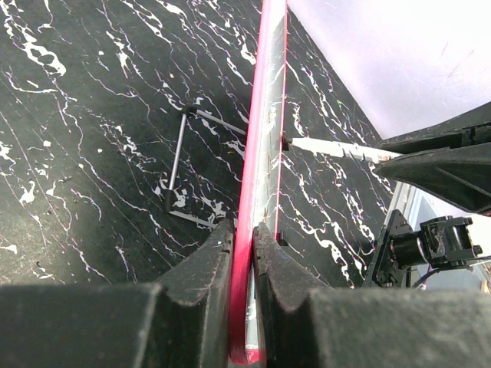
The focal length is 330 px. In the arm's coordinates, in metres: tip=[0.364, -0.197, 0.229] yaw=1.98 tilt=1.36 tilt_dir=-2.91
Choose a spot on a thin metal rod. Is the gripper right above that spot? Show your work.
Thin metal rod: at (206, 115)
Spot straight below the gripper: (99, 281)
Gap right in the image ≈ 0.100 m
Gap up in the image ≈ 0.229 m
Image right, in the arm's axes = (cos(yaw), sin(yaw)) = (cos(1.98), sin(1.98)) = (-0.398, 0.917)
Image up, in the arm's axes = (-sin(yaw), cos(yaw)) = (-0.917, -0.398)
Move = gap right × image right + gap up × image up = 0.100 × (-0.398, 0.917) + 0.229 × (-0.917, -0.398) = (-0.250, 0.001) m
New position = tip + move = (0.364, -0.197) + (-0.250, 0.001) = (0.114, -0.196) m
Length of the move = √((-0.250)² + 0.001²) = 0.250 m
Lined up (within 0.02 m)? 0.250 ≥ 0.02, so no
